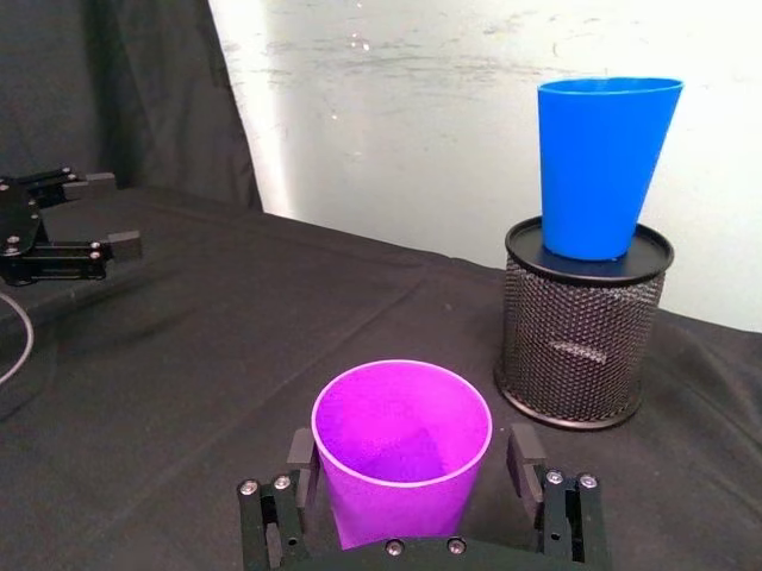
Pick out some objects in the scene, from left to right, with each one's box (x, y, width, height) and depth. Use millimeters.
1. black mesh container: [495, 218, 178, 211]; 237 mm
2. blue plastic cup: [538, 77, 145, 184]; 207 mm

